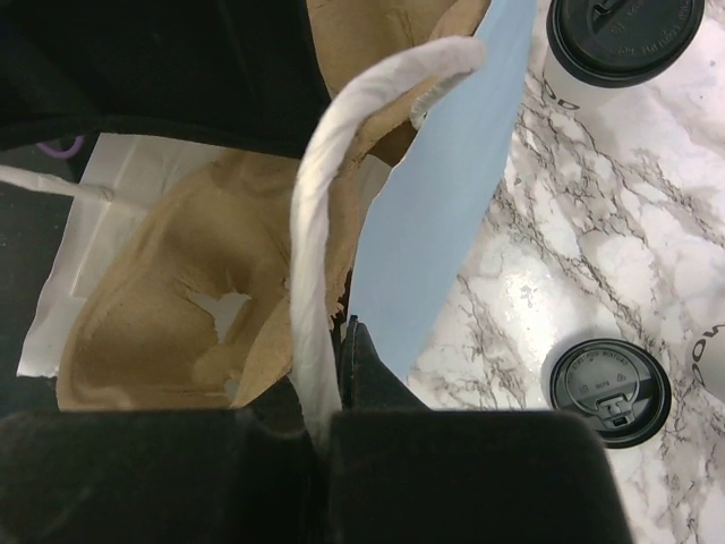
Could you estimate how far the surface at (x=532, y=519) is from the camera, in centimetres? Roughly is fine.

3 centimetres

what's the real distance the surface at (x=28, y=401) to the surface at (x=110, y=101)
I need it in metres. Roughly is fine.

0.57 metres

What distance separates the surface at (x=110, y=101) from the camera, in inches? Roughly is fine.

3 inches

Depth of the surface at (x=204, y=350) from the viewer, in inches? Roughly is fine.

7 inches

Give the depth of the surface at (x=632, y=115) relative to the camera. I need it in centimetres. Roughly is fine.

38 centimetres

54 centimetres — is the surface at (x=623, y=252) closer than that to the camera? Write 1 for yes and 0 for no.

1

